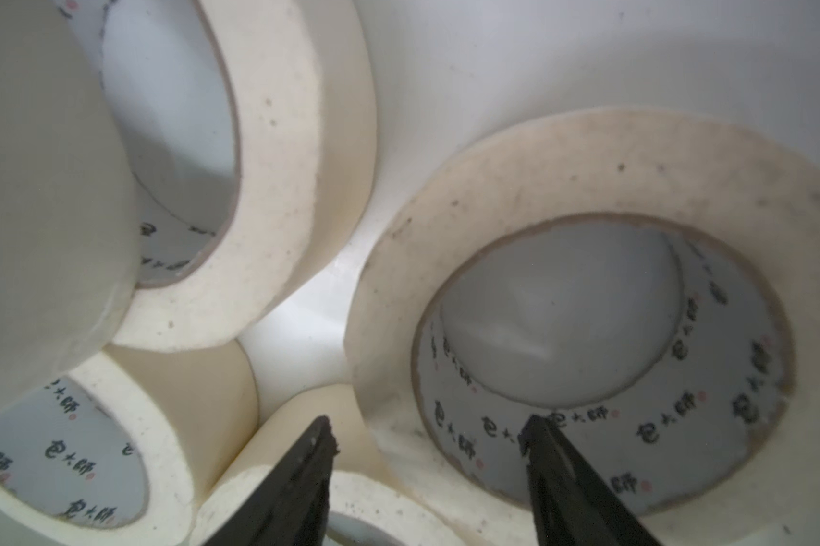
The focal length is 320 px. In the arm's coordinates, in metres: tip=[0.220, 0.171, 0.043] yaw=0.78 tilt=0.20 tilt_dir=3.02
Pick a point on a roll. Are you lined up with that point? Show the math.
Roll: at (729, 433)
Spot straight below the gripper: (433, 439)
Error right in the picture ≈ 0.074 m
Error up in the picture ≈ 0.014 m
Picture right, in the arm's axes = (cos(yaw), sin(yaw)) = (cos(0.78), sin(0.78)) = (0.711, 0.703)
Picture up, in the arm's axes = (-sin(yaw), cos(yaw)) = (-0.703, 0.711)
Move = error right · picture right + error up · picture up = 0.074 · (0.711, 0.703) + 0.014 · (-0.703, 0.711) = (0.043, 0.062) m
New position = tip + move = (0.220, 0.171) + (0.043, 0.062) = (0.263, 0.233) m
Length of the move = √(0.043² + 0.062²) = 0.075 m
Lined up (within 0.02 m)? 0.075 ≥ 0.02, so no
